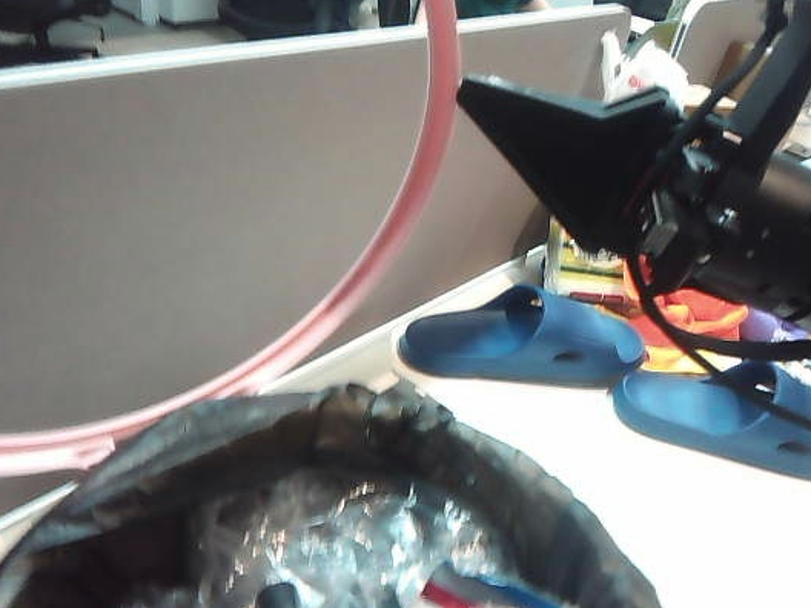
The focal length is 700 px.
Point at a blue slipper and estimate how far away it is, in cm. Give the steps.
Location: (533, 333)
Endpoints: (408, 326), (641, 341)
Apparent size = √((641 - 408)² + (341 - 326)²) = 233 px
True size ≈ 26.9 cm
Depth = focal length · true size / apparent size = 700 · 26.9 / 233 = 80.8 cm
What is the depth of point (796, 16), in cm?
22.8
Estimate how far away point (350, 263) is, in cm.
67.1
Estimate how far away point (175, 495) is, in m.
0.276
